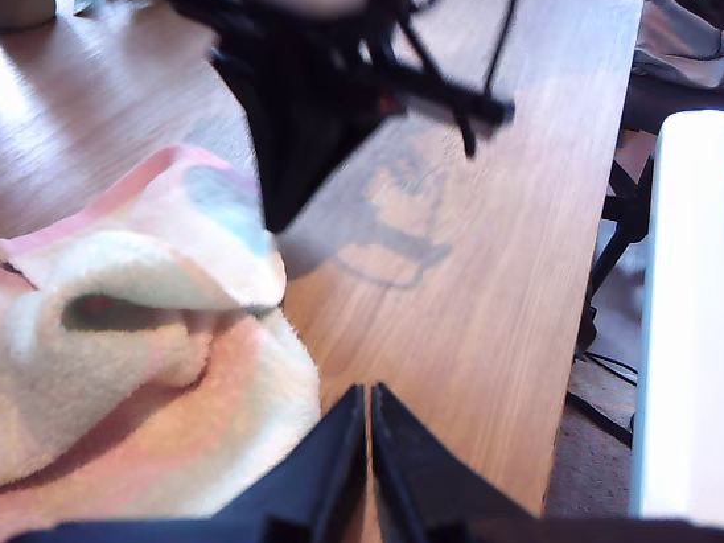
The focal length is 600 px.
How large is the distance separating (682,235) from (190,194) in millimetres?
276

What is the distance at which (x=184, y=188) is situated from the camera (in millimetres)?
331

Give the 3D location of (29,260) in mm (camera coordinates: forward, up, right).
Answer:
(310, 6, -174)

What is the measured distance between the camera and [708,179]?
0.384 metres

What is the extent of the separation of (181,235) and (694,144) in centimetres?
34.1

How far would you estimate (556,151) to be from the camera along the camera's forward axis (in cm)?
40.4

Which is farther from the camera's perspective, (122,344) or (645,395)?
(645,395)

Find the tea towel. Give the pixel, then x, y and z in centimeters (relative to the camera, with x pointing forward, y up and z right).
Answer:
(115, 371), at (20.7, -3.5, -8.6)

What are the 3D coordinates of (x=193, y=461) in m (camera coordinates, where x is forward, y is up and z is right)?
(0.225, -0.072, -0.064)

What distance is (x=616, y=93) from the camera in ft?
1.515

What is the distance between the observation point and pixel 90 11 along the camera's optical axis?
0.573 m

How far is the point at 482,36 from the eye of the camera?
1.766ft

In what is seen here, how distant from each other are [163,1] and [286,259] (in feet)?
1.327

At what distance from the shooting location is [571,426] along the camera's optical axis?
1144 millimetres

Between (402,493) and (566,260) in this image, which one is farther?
(566,260)

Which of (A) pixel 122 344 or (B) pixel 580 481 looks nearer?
(A) pixel 122 344

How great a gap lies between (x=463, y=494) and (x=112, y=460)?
0.183 m

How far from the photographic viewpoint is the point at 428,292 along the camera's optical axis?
0.308 metres
